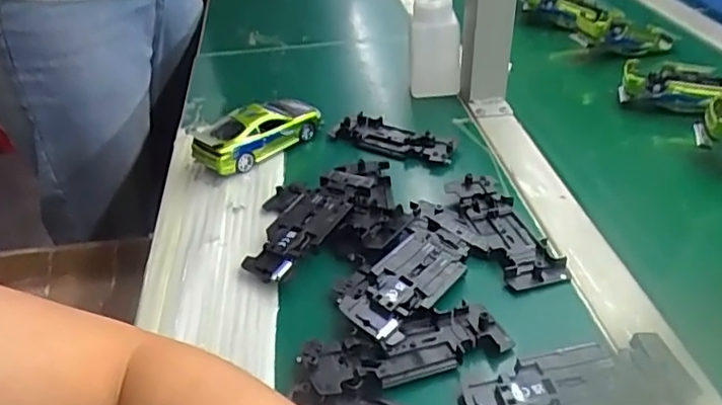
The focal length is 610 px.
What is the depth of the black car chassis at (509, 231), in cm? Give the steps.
Edge pixels: (455, 181), (548, 285)
Physical span ≈ 10.7 cm
Apparent span = √((548 - 455)² + (285 - 181)²) = 140 px
Distance = focal length × physical span / apparent span = 610 × 10.7 / 140 = 46.6 cm
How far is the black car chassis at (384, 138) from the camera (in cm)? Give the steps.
Edge pixels: (337, 124), (452, 160)
Physical span ≈ 11.6 cm
Apparent span = √((452 - 337)² + (160 - 124)²) = 121 px
Distance = focal length × physical span / apparent span = 610 × 11.6 / 121 = 58.5 cm
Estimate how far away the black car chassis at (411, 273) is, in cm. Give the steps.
Edge pixels: (454, 221), (359, 328)
Physical span ≈ 10.1 cm
Apparent span = √((454 - 359)² + (328 - 221)²) = 143 px
Distance = focal length × physical span / apparent span = 610 × 10.1 / 143 = 43.1 cm
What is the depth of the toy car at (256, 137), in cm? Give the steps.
Edge pixels: (198, 162), (311, 105)
Physical span ≈ 12.1 cm
Apparent span = √((311 - 198)² + (162 - 105)²) = 127 px
Distance = focal length × physical span / apparent span = 610 × 12.1 / 127 = 58.1 cm
